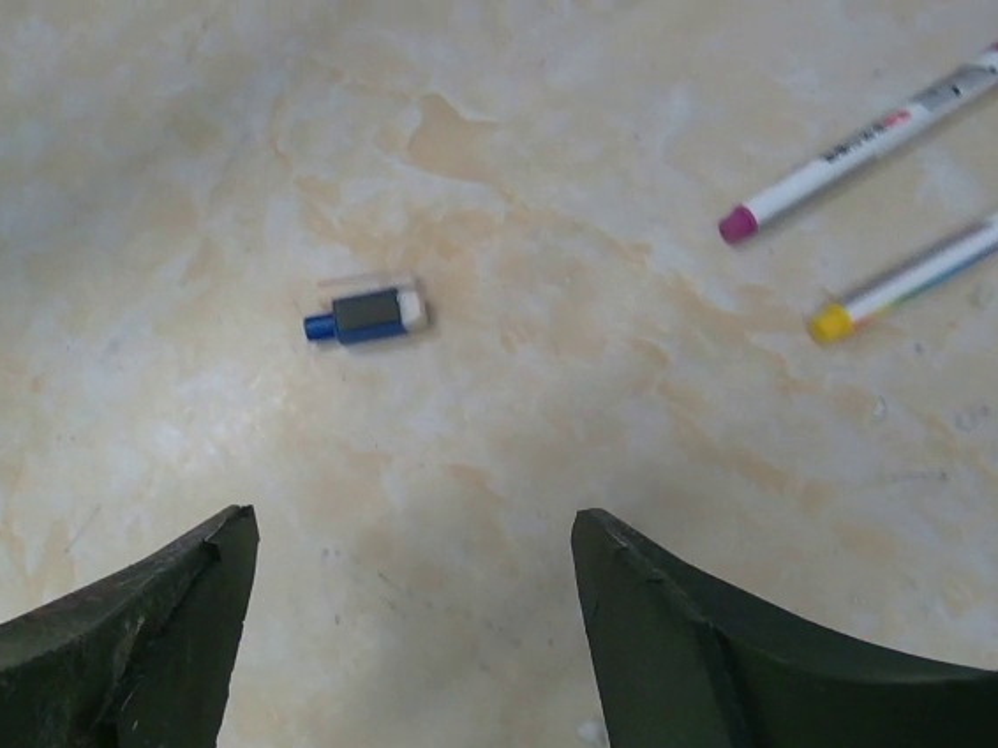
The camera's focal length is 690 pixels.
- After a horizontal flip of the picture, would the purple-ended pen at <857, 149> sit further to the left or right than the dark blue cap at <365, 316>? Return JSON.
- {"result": "left"}
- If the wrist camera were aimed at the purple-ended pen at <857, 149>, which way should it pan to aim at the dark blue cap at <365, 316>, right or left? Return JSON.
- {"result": "left"}
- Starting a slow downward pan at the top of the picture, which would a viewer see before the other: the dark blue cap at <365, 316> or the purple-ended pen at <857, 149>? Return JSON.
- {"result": "the purple-ended pen"}
